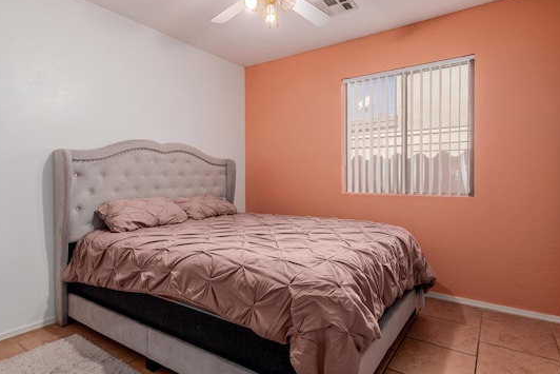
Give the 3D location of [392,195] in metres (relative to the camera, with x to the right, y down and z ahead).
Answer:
(1.14, 0.08, 3.13)

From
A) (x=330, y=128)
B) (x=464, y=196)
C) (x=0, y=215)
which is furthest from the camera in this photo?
(x=330, y=128)

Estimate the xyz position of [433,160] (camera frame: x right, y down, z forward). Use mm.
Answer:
(1485, -257, 2979)

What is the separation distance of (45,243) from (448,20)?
388cm

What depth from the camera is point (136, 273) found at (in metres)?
1.87

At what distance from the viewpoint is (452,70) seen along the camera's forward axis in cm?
283

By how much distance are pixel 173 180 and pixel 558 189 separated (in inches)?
133

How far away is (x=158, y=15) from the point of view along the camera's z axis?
285cm

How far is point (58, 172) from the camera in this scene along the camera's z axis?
2391 millimetres

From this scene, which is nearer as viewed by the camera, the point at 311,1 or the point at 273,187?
the point at 311,1

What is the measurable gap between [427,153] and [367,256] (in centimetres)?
176

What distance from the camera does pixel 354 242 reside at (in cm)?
191

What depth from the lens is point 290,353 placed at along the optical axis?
125 cm

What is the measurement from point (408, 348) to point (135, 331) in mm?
1719

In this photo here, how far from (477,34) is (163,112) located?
3.04m

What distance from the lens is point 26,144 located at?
234cm

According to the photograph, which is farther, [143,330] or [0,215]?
[0,215]

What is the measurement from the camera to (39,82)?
2385mm

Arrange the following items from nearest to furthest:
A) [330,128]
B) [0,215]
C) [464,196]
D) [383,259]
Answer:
[383,259]
[0,215]
[464,196]
[330,128]

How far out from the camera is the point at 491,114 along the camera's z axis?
2.60 m

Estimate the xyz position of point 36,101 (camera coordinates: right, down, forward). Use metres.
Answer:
(-1.83, -0.65, 2.38)

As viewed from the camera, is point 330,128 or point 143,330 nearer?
point 143,330

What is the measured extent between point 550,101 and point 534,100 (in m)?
0.10
